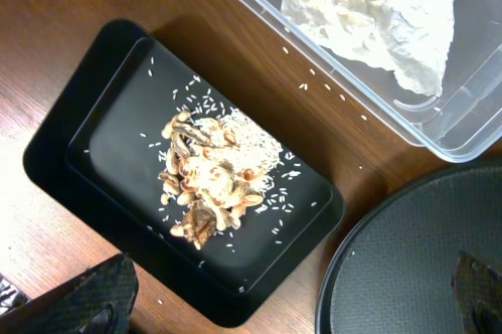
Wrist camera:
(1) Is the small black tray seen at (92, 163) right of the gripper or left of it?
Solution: left
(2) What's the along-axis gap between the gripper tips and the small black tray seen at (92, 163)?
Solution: 236 mm
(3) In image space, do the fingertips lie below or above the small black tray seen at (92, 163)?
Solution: below
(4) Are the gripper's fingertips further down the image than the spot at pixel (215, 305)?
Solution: no
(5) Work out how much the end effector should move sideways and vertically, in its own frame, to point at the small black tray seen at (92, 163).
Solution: left by 220 mm, then down by 90 mm
